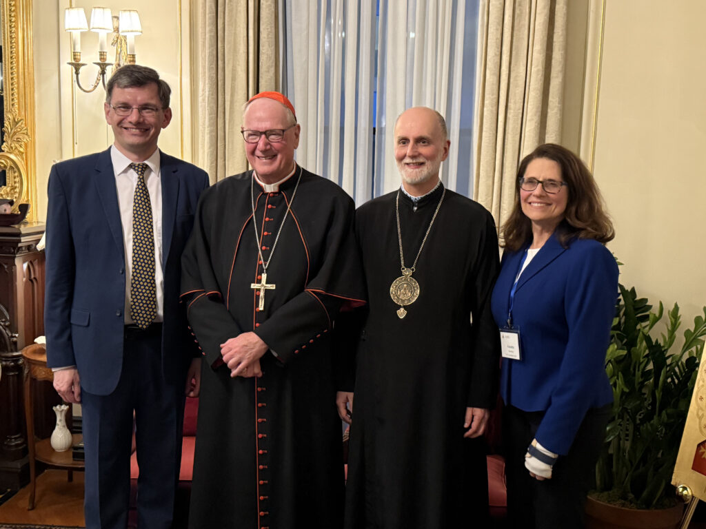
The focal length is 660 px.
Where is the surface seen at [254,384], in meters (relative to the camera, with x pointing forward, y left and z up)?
(2.28, 0.34, -0.41)

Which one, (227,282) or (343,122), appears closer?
(227,282)

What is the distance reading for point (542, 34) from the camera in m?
3.65

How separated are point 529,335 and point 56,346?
63.3 inches

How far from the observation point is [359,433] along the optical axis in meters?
2.34

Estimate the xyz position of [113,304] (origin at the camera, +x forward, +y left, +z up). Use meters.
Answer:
(2.25, 0.81, -0.13)

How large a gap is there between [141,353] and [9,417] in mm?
1712

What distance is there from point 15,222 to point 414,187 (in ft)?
7.70

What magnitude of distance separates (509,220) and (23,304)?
267 centimetres

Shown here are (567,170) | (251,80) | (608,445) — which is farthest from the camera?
(251,80)

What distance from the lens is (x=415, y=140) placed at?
2.29m

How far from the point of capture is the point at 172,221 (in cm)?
235

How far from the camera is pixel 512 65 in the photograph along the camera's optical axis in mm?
3748

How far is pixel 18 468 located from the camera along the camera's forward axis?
3.52 m

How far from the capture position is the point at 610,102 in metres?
3.66

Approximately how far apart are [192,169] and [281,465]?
1.12 meters

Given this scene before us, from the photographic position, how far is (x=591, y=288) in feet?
6.24

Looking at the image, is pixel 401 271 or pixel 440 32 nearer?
pixel 401 271

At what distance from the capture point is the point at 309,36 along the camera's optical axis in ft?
13.3

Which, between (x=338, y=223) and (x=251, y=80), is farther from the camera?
(x=251, y=80)

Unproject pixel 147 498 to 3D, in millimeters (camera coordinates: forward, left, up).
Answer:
(2439, 758, -862)

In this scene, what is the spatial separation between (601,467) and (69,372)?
2298mm

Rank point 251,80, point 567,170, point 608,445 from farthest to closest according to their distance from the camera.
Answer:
point 251,80, point 608,445, point 567,170
